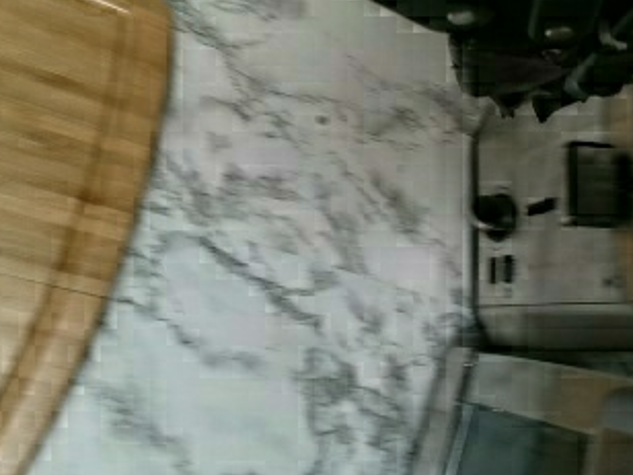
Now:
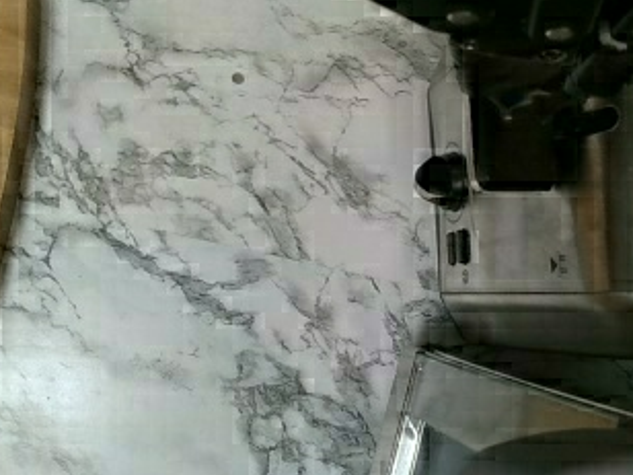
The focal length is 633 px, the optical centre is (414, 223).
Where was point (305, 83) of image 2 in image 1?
[372, 128]
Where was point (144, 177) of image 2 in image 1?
[243, 197]
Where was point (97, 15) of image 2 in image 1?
[213, 57]
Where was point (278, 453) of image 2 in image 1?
[334, 436]
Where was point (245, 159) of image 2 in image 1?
[323, 187]
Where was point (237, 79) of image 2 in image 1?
[321, 121]
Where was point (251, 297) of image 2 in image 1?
[320, 302]
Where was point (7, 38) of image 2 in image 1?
[148, 70]
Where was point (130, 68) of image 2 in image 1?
[237, 104]
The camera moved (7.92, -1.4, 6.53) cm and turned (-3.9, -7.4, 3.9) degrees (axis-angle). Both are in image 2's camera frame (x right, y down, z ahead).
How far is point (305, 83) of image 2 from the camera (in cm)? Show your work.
Same point in image 1: (372, 128)
Lens distortion: small
Corrected for the turn = (372, 128) rotated by (3.9, 7.4, -3.9) degrees = (446, 84)
Parallax in x = 446 − 305 = 141 px
Pixels from centre = 446 − 414 = 32 px
Depth = (focal length × move right − pixels from centre × move ahead) / parallax = (633 × 7.92 − 32 × 6.53) / 141 = (5013.36 − 208.96) / 141 = 4804.4 / 141 = 34.1 cm
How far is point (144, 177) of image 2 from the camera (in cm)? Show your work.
Same point in image 1: (243, 197)
Lens distortion: small
Corrected for the turn = (243, 197) rotated by (3.9, 7.4, -3.9) degrees = (325, 164)
Parallax in x = 325 − 144 = 181 px
Pixels from centre = 325 − 414 = -89 px
Depth = (focal length × move right − pixels from centre × move ahead) / parallax = (633 × 7.92 − (-89) × 6.53) / 181 = (5013.36 − (-581.17)) / 181 = 5594.53 / 181 = 30.9 cm
